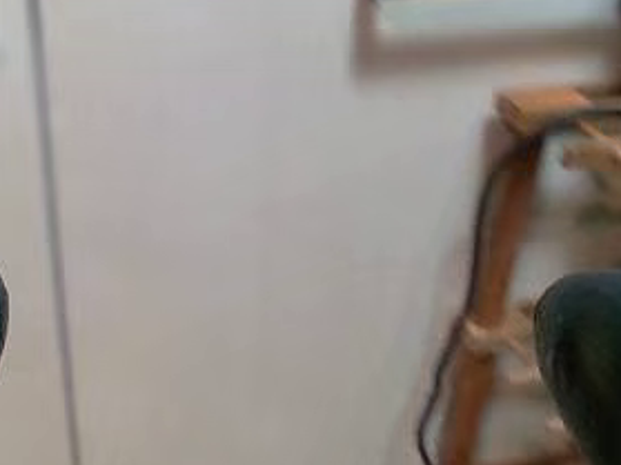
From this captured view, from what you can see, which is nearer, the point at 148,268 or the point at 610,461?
the point at 610,461

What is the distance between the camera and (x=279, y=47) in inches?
21.18

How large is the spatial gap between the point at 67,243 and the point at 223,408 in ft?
0.647

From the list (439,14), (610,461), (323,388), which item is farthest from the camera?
(323,388)

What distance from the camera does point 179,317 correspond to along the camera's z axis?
24.44 inches

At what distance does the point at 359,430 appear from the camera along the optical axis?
0.752 meters

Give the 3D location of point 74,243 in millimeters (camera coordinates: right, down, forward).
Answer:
(-149, 8, 561)

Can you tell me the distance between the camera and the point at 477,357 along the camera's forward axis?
2.311 feet

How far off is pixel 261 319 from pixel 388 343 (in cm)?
11.3

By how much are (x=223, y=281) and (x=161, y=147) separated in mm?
115

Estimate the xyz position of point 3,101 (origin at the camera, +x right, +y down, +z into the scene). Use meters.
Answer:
(-0.174, -0.074, 0.497)

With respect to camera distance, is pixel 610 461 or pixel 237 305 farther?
pixel 237 305

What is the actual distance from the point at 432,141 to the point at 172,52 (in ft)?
0.627

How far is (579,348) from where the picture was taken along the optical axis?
0.328ft

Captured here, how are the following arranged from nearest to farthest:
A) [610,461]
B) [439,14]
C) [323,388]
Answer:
1. [610,461]
2. [439,14]
3. [323,388]

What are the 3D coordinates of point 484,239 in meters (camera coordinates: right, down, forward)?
(0.120, 0.005, 0.655)

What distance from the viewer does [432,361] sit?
73.5 centimetres

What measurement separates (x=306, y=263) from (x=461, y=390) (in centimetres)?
18.5

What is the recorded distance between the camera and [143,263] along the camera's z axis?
58.8 centimetres

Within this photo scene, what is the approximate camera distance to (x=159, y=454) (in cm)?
69.0

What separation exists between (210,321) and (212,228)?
0.078m

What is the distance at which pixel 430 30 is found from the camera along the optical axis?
56.9cm

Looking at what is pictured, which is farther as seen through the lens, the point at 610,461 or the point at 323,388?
the point at 323,388
